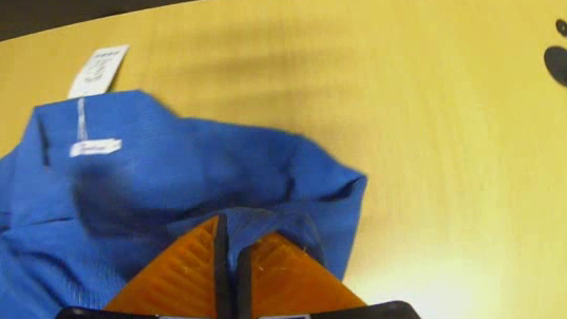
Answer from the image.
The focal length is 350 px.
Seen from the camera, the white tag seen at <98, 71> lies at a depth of 11.6 inches.
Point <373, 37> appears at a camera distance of 11.5 inches.
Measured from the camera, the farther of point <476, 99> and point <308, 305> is point <476, 99>.
